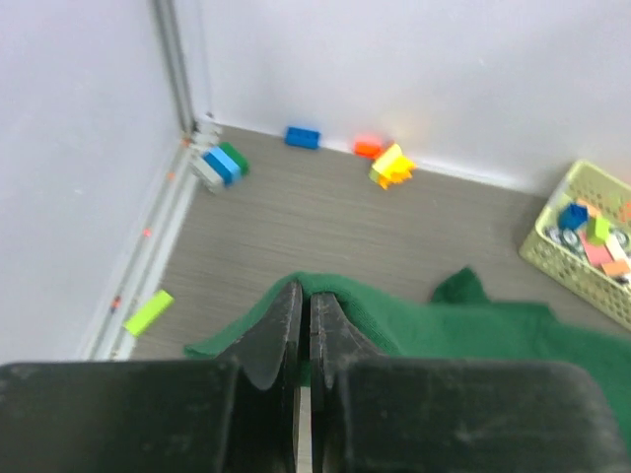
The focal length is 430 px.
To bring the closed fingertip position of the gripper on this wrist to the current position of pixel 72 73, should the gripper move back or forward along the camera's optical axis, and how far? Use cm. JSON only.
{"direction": "forward", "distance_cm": 31.9}

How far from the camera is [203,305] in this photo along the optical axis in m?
0.65

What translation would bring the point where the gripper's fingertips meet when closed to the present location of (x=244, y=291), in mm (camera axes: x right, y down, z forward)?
(-108, 67, 520)

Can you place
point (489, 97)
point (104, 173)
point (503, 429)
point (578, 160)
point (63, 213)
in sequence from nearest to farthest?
1. point (503, 429)
2. point (63, 213)
3. point (104, 173)
4. point (489, 97)
5. point (578, 160)

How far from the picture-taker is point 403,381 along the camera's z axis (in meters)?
0.03

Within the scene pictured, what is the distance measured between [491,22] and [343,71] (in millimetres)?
230

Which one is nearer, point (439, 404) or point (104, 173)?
point (439, 404)

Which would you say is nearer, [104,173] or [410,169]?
[104,173]

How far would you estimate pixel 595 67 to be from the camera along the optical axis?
0.62m

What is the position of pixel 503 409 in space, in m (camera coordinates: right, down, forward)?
(0.014, 0.013, 0.031)

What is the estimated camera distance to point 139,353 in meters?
0.61

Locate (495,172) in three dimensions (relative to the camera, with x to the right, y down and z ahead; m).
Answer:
(0.349, -0.123, 0.826)

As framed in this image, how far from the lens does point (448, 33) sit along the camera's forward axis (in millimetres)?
619

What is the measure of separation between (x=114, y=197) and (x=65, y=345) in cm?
21.4

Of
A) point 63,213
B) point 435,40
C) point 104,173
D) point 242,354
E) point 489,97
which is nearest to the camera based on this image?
point 242,354

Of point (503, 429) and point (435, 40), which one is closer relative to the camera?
point (503, 429)

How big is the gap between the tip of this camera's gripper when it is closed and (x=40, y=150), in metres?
0.42

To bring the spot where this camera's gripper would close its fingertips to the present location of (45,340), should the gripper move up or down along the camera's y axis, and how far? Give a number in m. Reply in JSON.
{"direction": "down", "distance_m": 0.109}

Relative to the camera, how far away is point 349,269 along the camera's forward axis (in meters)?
0.71

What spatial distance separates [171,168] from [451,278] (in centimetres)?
53.2

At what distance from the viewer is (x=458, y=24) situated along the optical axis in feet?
1.99

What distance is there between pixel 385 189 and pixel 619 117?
1.275 feet

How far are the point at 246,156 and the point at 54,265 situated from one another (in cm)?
39.8

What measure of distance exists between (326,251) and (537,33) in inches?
17.51

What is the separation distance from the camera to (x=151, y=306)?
626 millimetres

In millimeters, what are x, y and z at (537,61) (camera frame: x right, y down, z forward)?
(329, -259, 627)

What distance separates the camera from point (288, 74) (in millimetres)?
731
